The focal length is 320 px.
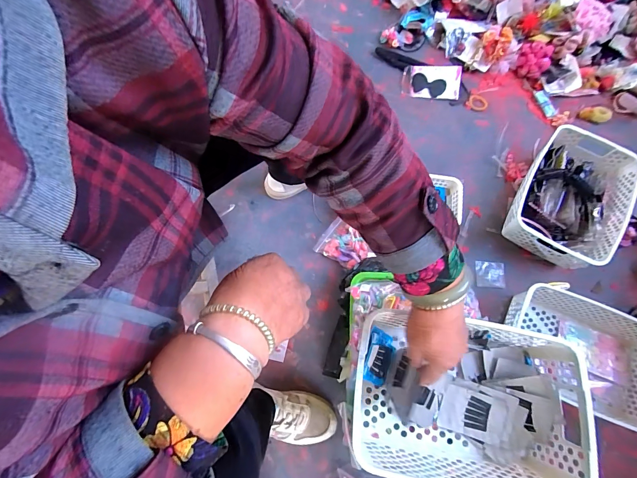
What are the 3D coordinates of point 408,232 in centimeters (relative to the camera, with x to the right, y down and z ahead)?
(8.5, -0.7, 30.7)

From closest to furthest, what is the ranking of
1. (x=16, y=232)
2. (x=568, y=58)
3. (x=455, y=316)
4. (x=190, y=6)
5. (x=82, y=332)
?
(x=16, y=232)
(x=190, y=6)
(x=82, y=332)
(x=455, y=316)
(x=568, y=58)

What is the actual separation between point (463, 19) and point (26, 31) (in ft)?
3.551

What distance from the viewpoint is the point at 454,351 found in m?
0.354

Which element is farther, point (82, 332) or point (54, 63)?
point (82, 332)

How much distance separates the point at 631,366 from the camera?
2.236 feet

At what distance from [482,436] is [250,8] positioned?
1.857 ft

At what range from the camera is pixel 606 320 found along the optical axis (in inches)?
26.19

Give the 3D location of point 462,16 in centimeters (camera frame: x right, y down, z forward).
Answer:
(40.7, -62.7, 91.2)

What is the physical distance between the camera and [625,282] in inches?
29.04

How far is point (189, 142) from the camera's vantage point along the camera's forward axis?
0.240 m

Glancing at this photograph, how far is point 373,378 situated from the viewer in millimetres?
468

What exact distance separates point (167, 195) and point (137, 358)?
0.123m

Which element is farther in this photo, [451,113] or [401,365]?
[451,113]

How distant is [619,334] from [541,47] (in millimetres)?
703

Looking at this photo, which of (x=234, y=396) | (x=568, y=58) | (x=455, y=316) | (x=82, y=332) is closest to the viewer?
(x=82, y=332)

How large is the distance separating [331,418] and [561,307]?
546mm

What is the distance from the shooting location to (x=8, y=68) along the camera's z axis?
0.376ft

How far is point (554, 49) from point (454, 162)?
1.307 ft

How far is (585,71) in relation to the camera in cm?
84.4

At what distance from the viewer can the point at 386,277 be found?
2.179ft

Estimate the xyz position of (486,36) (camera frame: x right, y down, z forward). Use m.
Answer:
(0.438, -0.528, 0.846)

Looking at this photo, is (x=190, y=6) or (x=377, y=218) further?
(x=377, y=218)
